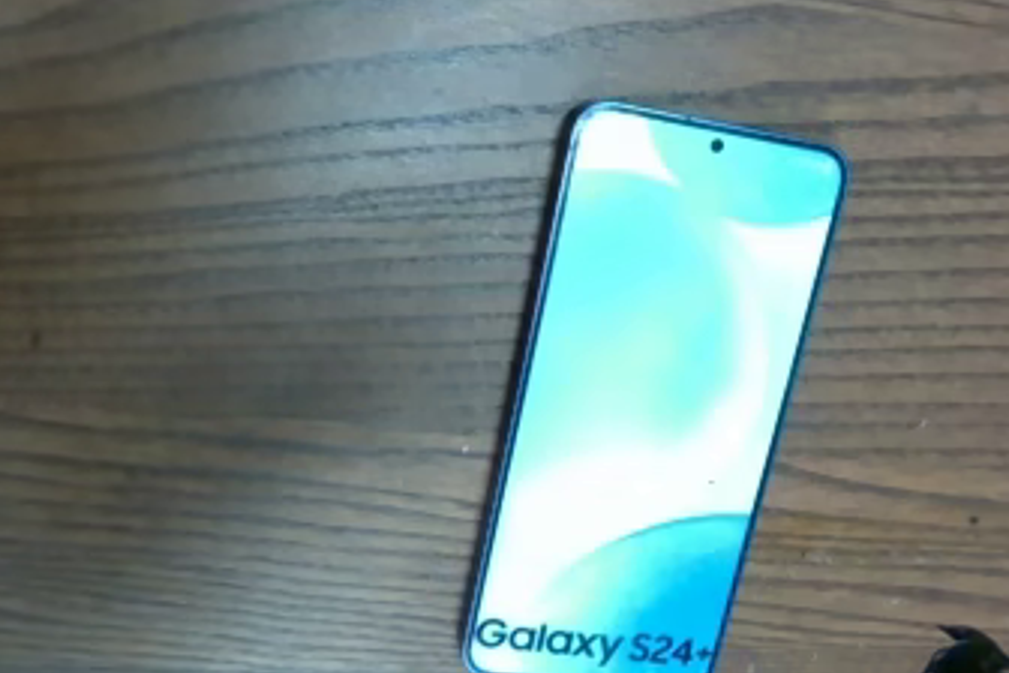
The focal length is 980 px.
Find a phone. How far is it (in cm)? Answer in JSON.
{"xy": [695, 202], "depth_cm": 24.7}
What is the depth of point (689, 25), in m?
0.24
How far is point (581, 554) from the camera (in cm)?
26.8
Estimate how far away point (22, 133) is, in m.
0.23
